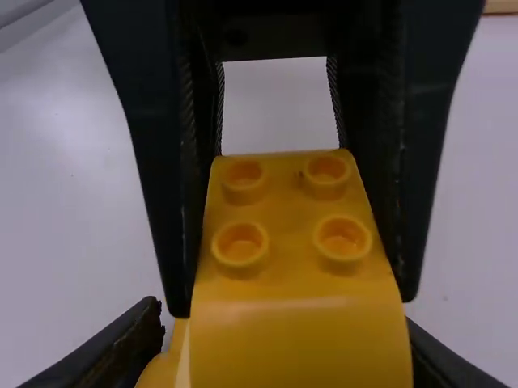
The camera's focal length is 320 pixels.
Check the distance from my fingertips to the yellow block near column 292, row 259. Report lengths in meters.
Approximately 0.048 m

